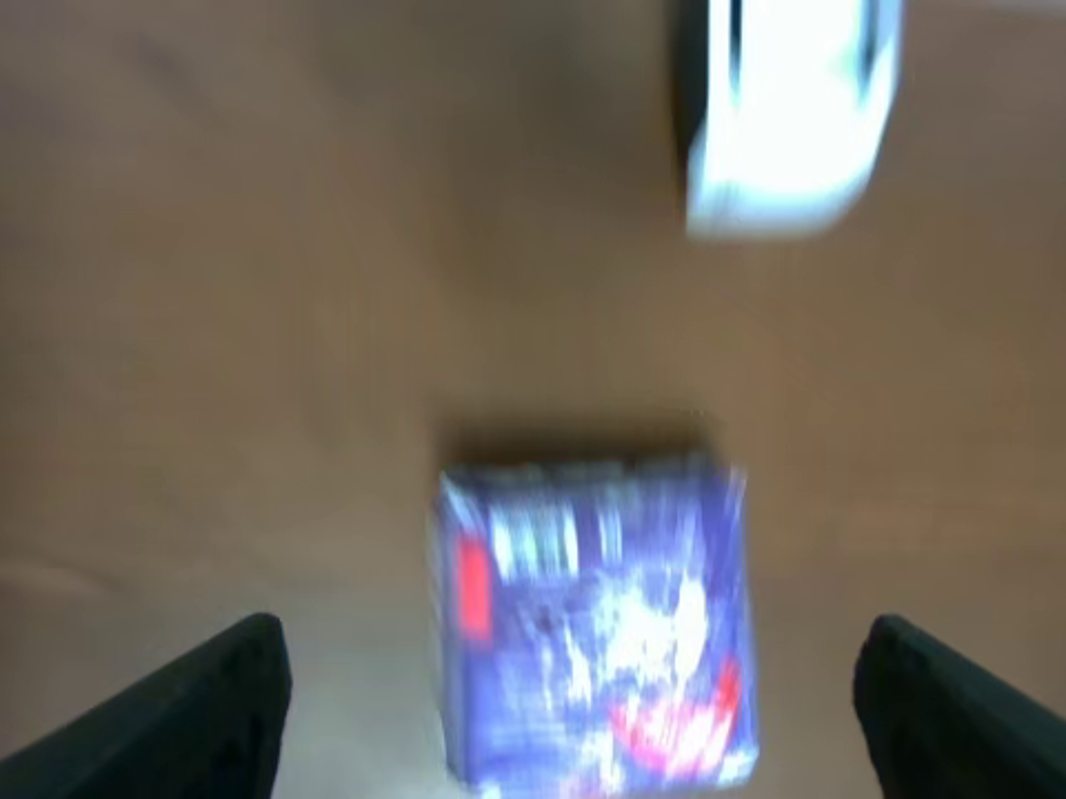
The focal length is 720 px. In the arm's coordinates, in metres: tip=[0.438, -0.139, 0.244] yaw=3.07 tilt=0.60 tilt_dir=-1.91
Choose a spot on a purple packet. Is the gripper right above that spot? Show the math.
Purple packet: at (591, 553)
Spot straight below the gripper: (476, 542)
Error right in the picture ~ 0.045 m
Error up in the picture ~ -0.005 m
Picture right, in the arm's axes = (cos(yaw), sin(yaw)) = (cos(3.07), sin(3.07)) = (-0.997, 0.072)
Picture up, in the arm's axes = (-sin(yaw), cos(yaw)) = (-0.072, -0.997)
Move = error right * picture right + error up * picture up = 0.045 * (-0.997, 0.072) + (-0.005) * (-0.072, -0.997) = (-0.045, 0.008) m
Goal = tip + move = (0.438, -0.139) + (-0.045, 0.008) = (0.393, -0.131) m
Distance to move = sqrt((-0.045)**2 + 0.008**2) = 0.046 m
Lined up (within 0.02 m)? 0.046 >= 0.02, so no
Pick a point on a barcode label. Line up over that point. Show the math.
Barcode label: at (531, 531)
Spot straight below the gripper: (476, 542)
Error right in the picture ~ 0.022 m
Error up in the picture ~ 0.005 m
Picture right, in the arm's axes = (cos(yaw), sin(yaw)) = (cos(3.07), sin(3.07)) = (-0.997, 0.072)
Picture up, in the arm's axes = (-sin(yaw), cos(yaw)) = (-0.072, -0.997)
Move = error right * picture right + error up * picture up = 0.022 * (-0.997, 0.072) + 0.005 * (-0.072, -0.997) = (-0.022, -0.003) m
Goal = tip + move = (0.438, -0.139) + (-0.022, -0.003) = (0.416, -0.142) m
Distance to move = sqrt((-0.022)**2 + (-0.003)**2) = 0.022 m
Lined up before moving (within 0.02 m)? 0.022 >= 0.02, so no
